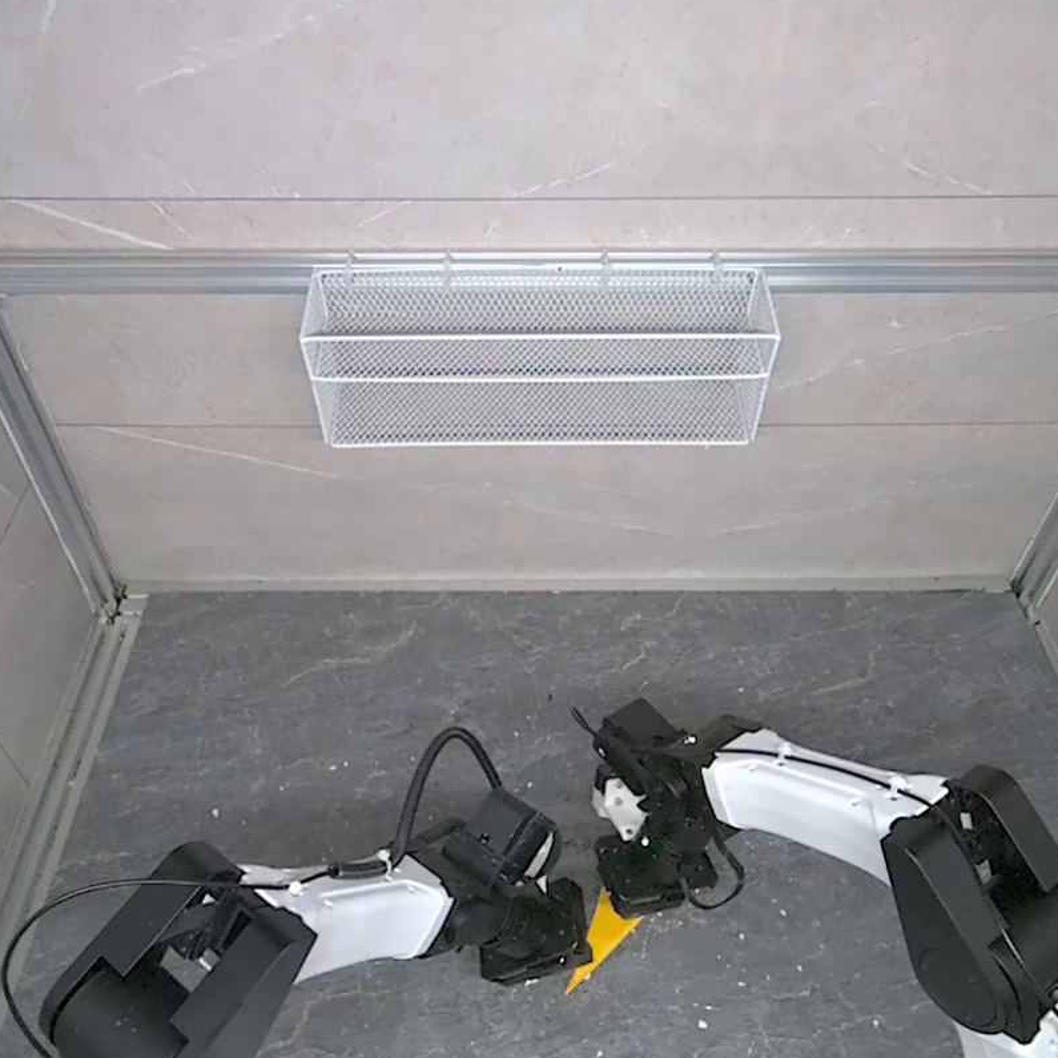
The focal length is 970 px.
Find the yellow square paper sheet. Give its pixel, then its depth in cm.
(610, 929), 93.7 cm
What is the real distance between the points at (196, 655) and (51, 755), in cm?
20.0
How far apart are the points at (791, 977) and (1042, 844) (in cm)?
40.0
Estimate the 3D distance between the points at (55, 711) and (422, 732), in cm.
46.2
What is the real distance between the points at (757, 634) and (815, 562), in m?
0.152
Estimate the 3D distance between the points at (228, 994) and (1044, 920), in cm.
44.5
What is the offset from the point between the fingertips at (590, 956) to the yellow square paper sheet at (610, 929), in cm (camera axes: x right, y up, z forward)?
2.1, 1.7, 2.9
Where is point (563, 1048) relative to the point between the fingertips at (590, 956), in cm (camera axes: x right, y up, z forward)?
-2.6, -7.1, -3.8
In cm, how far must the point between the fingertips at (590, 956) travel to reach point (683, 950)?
9.2
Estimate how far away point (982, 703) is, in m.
1.130
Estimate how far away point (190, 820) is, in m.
1.020
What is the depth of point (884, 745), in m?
1.083
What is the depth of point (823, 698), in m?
1.128
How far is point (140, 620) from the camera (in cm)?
121.6
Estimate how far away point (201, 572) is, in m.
1.262
